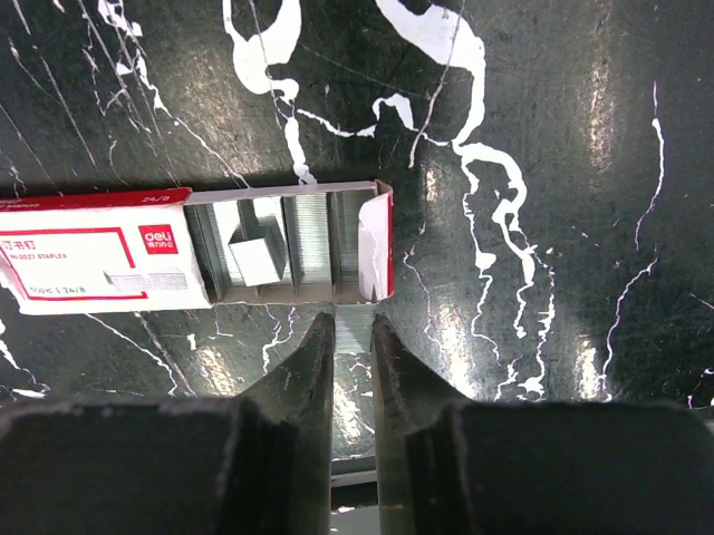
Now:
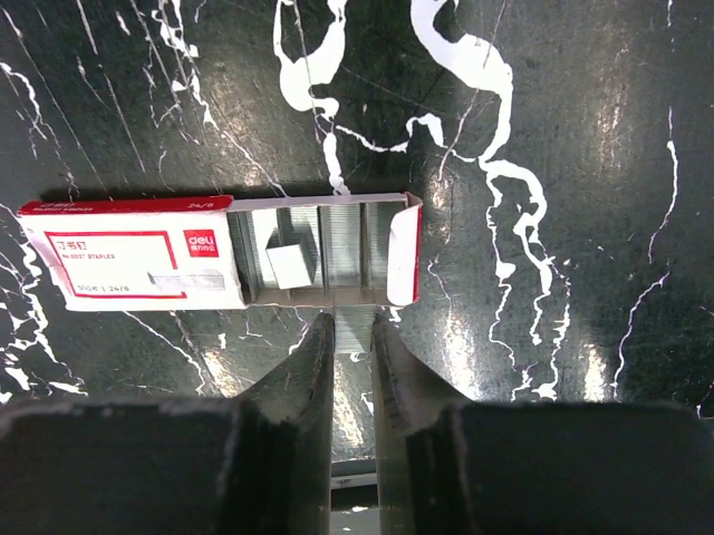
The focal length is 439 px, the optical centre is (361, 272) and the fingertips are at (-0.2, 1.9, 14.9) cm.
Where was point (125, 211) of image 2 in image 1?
[74, 206]
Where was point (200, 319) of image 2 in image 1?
[166, 319]
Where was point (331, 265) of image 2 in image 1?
[299, 260]
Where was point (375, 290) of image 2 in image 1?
[347, 285]
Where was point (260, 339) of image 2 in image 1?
[231, 339]
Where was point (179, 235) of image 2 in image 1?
[133, 231]
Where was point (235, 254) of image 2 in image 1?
[197, 250]
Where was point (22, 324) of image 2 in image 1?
out of view
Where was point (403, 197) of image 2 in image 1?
[372, 185]
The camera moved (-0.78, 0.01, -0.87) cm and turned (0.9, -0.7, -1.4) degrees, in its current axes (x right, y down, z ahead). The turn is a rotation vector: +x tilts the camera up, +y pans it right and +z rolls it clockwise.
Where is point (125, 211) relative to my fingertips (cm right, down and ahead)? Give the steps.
Same point in image 1: (74, 206)
Lens distortion: small
Without the rotation = (74, 206) rotated by (-0.9, 0.7, 1.4) degrees = (84, 207)
Disparity in x = 84 - 125 = -41 px
Pixels from centre = 84 - 361 = -277 px
Depth = (focal length * move right - pixels from centre * move ahead) / disparity = (439 * (-0.78) - (-277) * (-0.87)) / (-41) = (-342.42 - 240.99) / (-41) = -583.41 / (-41) = 14.2 cm
Right of the camera = (x - centre x) * depth / focal length = (125 - 361) * 14.2 / 439 = -7.6 cm
Down from the camera = (y - centre y) * depth / focal length = (211 - 272) * 14.2 / 439 = -2.0 cm
From the fingertips = (right, down, depth) - fingertips = (-7.6, -2.0, 14.2) - (-0.2, 1.9, 14.9) = (-7.4, -3.9, -0.7) cm
Between the fingers? no
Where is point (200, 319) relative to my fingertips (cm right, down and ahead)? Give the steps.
Same point in image 1: (166, 319)
Lens distortion: small
Without the rotation = (166, 319) rotated by (-0.9, 0.7, 1.4) degrees = (171, 321)
Disparity in x = 171 - 200 = -29 px
Pixels from centre = 171 - 361 = -190 px
Depth = (focal length * move right - pixels from centre * move ahead) / disparity = (439 * (-0.78) - (-190) * (-0.87)) / (-29) = (-342.42 - 165.3) / (-29) = -507.72 / (-29) = 17.5 cm
Right of the camera = (x - centre x) * depth / focal length = (200 - 361) * 17.5 / 439 = -6.4 cm
Down from the camera = (y - centre y) * depth / focal length = (319 - 272) * 17.5 / 439 = 1.9 cm
From the fingertips = (right, down, depth) - fingertips = (-6.4, 1.9, 17.5) - (-0.2, 1.9, 14.9) = (-6.2, 0.0, 2.6) cm
Between the fingers? no
